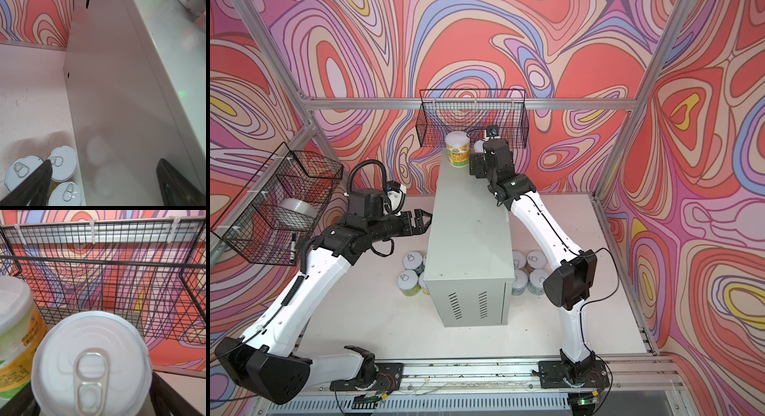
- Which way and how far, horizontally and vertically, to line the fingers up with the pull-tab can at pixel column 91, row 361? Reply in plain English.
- 0.1 centimetres to the left and 2.7 centimetres up to line up with the pull-tab can at pixel column 91, row 361.
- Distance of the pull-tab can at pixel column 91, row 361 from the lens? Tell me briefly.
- Around 7.5 centimetres.
